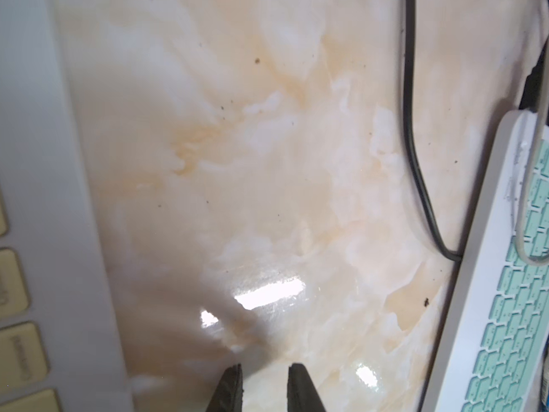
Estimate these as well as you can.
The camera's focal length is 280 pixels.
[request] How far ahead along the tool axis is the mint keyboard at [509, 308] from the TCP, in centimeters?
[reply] 7.2 centimeters
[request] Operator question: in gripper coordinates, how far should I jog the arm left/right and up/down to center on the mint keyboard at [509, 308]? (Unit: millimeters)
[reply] Right by 155 millimeters; down by 36 millimeters
